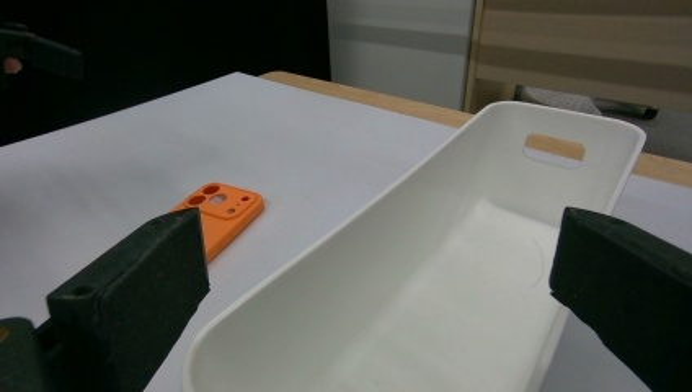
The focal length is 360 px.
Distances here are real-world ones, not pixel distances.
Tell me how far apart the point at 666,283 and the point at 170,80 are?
1326 millimetres

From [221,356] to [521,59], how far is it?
1.47 meters

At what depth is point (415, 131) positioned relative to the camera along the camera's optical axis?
1.475 ft

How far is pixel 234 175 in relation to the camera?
0.40 metres

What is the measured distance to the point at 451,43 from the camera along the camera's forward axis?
4.627 ft

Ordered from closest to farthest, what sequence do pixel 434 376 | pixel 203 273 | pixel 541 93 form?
pixel 203 273, pixel 434 376, pixel 541 93

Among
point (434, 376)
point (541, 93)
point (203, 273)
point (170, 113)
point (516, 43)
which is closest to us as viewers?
point (203, 273)

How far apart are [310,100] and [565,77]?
1094 mm

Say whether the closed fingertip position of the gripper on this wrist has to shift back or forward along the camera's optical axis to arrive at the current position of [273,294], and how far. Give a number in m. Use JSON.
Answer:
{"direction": "forward", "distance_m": 0.032}

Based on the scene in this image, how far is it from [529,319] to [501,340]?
0.084 ft

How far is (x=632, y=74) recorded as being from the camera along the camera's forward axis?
110.7 centimetres

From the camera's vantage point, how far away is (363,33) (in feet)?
5.38

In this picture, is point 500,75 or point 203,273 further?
point 500,75

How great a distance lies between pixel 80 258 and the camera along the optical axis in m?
0.30

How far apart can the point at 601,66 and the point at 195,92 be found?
1.24 m

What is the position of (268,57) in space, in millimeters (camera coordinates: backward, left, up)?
(-1419, 308, 551)

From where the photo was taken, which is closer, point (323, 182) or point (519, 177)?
point (519, 177)

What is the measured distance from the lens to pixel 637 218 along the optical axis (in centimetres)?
28.9

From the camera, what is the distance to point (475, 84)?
4.824 feet

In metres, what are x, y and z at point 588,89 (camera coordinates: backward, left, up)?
(-1.205, -0.832, 0.365)

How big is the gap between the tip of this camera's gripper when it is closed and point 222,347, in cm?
7.6

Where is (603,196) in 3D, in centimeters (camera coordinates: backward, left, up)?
(-24.8, -18.2, -0.1)

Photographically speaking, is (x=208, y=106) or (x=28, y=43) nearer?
(x=28, y=43)

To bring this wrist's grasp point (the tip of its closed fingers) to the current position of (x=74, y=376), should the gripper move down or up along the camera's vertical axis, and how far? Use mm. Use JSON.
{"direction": "down", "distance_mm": 23}

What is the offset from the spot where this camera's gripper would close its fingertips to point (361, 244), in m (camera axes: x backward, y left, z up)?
(-0.071, 0.001, -0.019)

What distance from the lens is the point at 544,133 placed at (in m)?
0.26

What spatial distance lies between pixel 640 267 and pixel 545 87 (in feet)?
4.79
